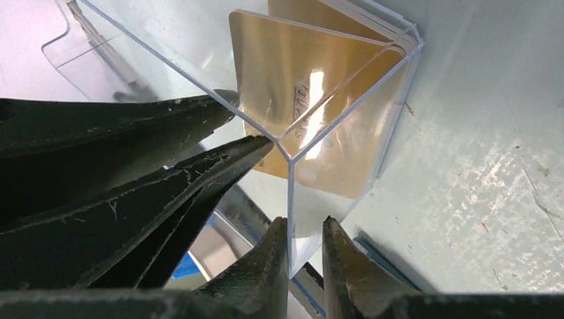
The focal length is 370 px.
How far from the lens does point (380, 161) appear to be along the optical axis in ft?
0.526

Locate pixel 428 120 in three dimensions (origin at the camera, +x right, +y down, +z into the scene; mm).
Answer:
(52, -14, 129)

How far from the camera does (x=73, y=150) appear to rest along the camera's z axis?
0.342 ft

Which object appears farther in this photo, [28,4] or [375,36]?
[28,4]

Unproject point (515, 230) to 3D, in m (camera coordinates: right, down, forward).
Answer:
(0.081, 0.025, 0.122)

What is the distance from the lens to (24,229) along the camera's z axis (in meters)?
0.080

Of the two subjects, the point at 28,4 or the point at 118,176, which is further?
the point at 28,4

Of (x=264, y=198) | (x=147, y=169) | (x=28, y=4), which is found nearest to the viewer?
(x=147, y=169)

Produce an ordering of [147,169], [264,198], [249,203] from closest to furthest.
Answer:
[147,169] → [264,198] → [249,203]

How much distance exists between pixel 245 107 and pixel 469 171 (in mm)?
86

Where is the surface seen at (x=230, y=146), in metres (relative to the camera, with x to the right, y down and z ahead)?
(-0.017, -0.004, 0.129)

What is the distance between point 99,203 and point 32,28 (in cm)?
66.3

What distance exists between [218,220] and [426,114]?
1.768ft

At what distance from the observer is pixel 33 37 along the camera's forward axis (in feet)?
2.060

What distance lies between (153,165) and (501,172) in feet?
0.398

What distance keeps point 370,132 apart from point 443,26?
50mm

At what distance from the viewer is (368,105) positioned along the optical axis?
13.4cm

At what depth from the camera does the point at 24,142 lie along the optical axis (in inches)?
3.70

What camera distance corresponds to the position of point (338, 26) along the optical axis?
12.8 cm

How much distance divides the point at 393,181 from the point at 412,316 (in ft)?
0.459

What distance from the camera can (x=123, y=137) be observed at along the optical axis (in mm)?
115

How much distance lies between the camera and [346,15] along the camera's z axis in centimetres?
12.4

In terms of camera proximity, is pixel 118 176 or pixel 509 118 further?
pixel 118 176
